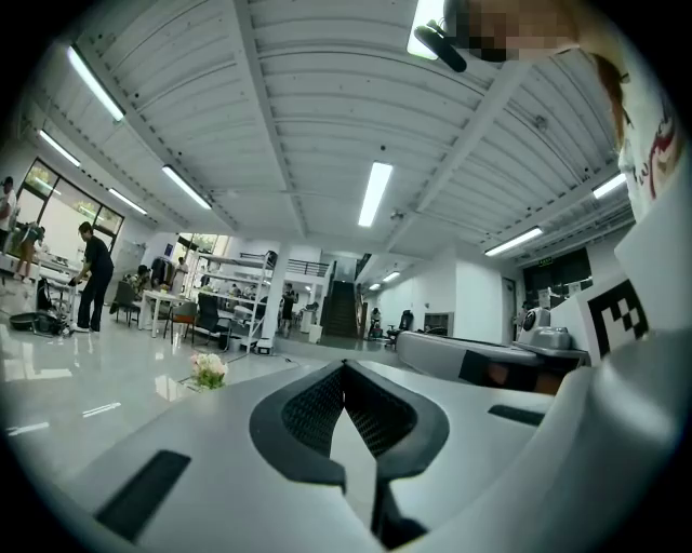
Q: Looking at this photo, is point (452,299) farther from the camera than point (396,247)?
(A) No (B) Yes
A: (A)
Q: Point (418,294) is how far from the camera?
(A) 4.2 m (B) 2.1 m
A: (A)
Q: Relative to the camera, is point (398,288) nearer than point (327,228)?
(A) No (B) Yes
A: (A)
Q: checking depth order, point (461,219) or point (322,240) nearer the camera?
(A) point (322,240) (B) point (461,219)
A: (B)
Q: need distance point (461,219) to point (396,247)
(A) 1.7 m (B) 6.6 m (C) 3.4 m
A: (A)
